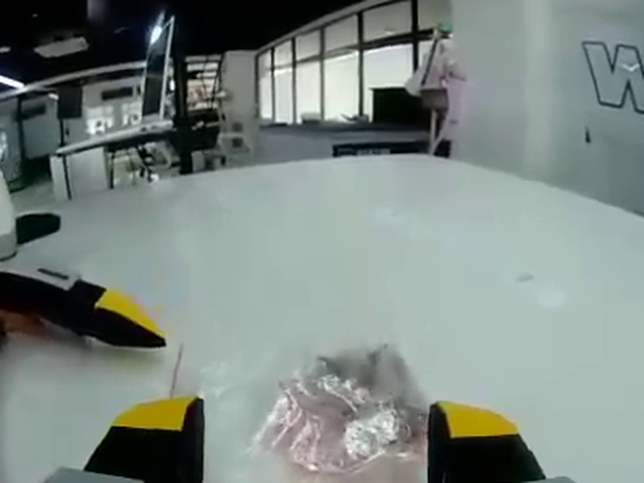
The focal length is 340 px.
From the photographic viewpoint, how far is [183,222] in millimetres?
474

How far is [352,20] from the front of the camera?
373.2 centimetres

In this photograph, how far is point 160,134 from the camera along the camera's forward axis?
66.1 cm

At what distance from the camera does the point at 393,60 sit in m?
3.45

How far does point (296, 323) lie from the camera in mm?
244

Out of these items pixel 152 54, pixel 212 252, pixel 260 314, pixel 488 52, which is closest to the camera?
pixel 260 314

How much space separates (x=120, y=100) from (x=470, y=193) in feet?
19.22

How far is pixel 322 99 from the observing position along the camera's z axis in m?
4.65

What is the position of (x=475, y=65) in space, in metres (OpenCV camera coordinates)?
(1.180, -1.341, 2.165)

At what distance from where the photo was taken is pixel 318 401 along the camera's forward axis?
0.17 metres

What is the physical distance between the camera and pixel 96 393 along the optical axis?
16.0 centimetres

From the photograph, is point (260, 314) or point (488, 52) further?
point (488, 52)

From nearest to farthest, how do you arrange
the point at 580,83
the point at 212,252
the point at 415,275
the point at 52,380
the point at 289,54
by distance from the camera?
the point at 52,380 < the point at 415,275 < the point at 212,252 < the point at 580,83 < the point at 289,54

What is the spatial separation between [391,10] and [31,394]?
167.51 inches

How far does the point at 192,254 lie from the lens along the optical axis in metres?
0.36

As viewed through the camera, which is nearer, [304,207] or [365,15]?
[304,207]

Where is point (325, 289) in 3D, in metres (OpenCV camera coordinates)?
(0.003, 0.042, 0.291)

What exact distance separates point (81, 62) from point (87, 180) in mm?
2585

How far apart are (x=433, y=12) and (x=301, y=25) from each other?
231.0 centimetres

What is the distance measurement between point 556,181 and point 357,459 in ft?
7.96

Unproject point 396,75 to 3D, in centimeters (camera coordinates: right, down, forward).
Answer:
(85.5, -188.3, 348.1)

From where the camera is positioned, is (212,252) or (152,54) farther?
(152,54)

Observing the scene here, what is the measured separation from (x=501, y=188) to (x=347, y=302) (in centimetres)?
62.1
